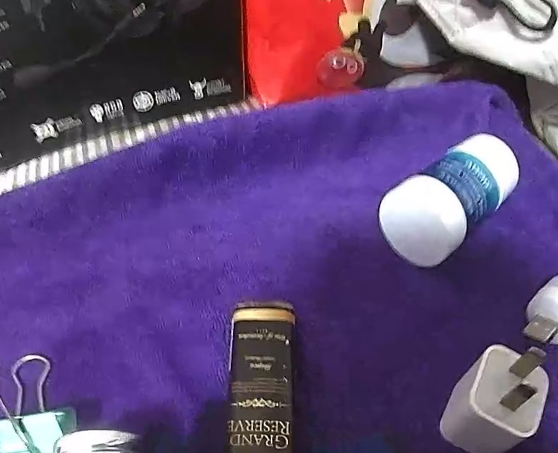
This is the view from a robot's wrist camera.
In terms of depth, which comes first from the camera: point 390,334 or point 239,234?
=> Point 390,334
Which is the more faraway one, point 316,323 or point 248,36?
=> Point 248,36
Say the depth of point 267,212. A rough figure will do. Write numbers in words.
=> Two hundred four millimetres
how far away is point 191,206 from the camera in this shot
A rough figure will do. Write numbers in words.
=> Two hundred two millimetres
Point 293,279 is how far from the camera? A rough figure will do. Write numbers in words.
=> One hundred seventy-nine millimetres
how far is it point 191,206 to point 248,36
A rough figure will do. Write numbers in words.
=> One hundred twenty-four millimetres
